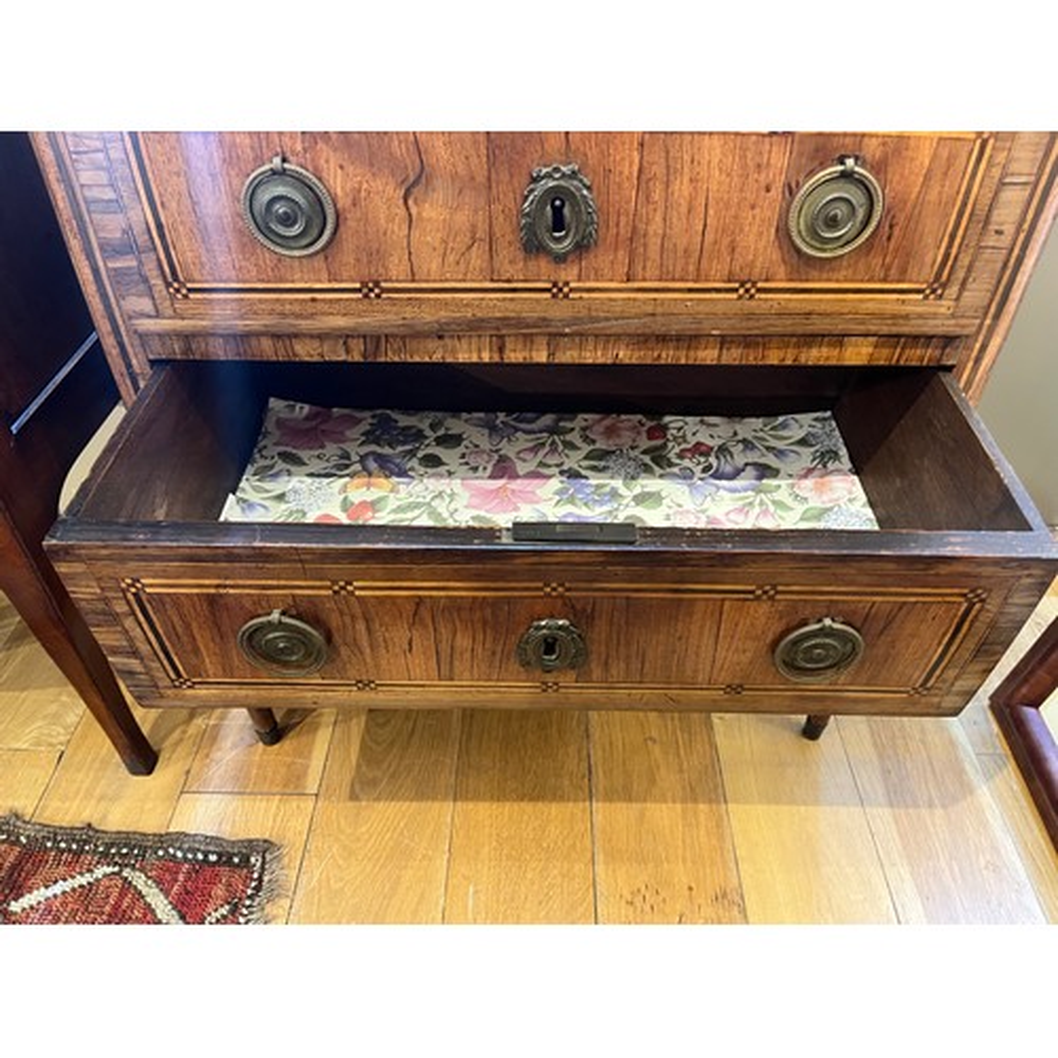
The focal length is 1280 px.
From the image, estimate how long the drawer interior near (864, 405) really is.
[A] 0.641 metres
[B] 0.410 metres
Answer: A
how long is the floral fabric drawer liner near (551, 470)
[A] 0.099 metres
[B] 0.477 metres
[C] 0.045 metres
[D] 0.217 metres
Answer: B
